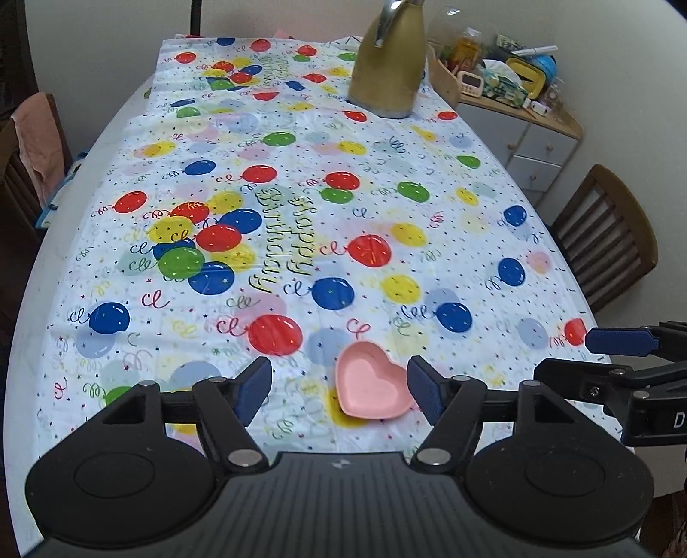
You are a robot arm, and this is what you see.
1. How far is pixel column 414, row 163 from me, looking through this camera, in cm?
48.3 cm from the camera.
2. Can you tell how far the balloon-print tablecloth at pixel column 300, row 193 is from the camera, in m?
Around 0.398 m.
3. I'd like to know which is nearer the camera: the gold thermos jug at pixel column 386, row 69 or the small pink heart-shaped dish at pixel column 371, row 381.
The small pink heart-shaped dish is nearer the lens.
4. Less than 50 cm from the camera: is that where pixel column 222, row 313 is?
yes
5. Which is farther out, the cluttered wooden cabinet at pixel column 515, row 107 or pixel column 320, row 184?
It's the cluttered wooden cabinet at pixel column 515, row 107.
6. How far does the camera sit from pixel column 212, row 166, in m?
Maybe 0.404 m.
